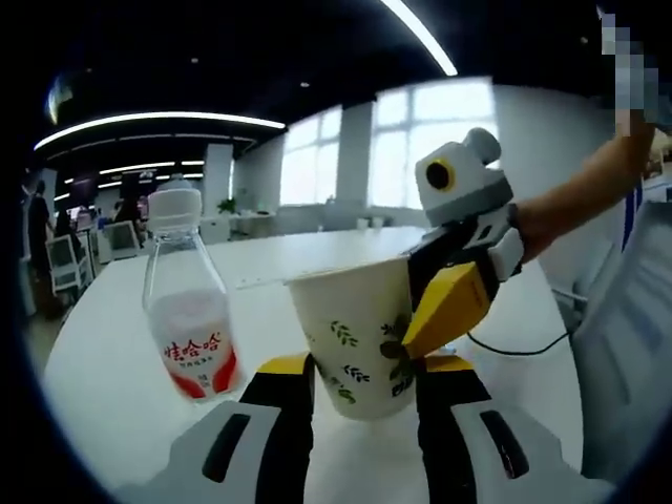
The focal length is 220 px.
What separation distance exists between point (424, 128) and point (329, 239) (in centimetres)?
230.5

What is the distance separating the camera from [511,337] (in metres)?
0.261

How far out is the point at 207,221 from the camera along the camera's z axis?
8.104ft

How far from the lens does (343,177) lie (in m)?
3.290

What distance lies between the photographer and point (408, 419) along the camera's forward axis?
0.494ft

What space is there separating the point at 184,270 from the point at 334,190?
3.542 m

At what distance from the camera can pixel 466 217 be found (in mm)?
164

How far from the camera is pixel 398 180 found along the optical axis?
2752 millimetres

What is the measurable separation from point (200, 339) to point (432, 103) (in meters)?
3.185

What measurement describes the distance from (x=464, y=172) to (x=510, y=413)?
0.158 m

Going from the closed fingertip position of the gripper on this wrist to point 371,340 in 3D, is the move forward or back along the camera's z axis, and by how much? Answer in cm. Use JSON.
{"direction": "back", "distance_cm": 3.4}

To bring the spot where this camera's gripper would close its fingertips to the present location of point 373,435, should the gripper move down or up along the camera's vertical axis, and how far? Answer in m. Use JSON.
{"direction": "down", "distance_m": 0.089}

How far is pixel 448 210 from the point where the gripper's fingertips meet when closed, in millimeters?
129

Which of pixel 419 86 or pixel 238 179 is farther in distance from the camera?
pixel 238 179

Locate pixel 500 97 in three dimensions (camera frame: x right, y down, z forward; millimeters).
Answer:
(1686, -1919, 1697)

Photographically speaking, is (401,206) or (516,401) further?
(401,206)

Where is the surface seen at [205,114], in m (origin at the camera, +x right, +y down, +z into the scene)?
(-2.559, -2.413, 2.470)

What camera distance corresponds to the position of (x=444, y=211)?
0.175 m

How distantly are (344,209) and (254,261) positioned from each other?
216.2 centimetres

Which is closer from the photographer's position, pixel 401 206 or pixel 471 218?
pixel 471 218

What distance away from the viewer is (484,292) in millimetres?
92

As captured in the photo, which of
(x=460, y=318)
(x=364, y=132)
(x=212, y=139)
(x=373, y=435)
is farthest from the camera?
(x=212, y=139)

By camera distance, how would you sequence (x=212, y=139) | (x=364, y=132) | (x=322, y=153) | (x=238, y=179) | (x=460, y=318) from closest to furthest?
(x=460, y=318), (x=364, y=132), (x=322, y=153), (x=212, y=139), (x=238, y=179)

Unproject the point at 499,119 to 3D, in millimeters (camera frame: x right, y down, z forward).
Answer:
(1623, -1608, 1796)

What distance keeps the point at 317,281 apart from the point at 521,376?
0.848 feet

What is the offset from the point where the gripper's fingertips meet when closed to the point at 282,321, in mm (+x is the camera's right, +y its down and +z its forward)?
(-108, 42, 183)

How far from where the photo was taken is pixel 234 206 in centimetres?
317.7
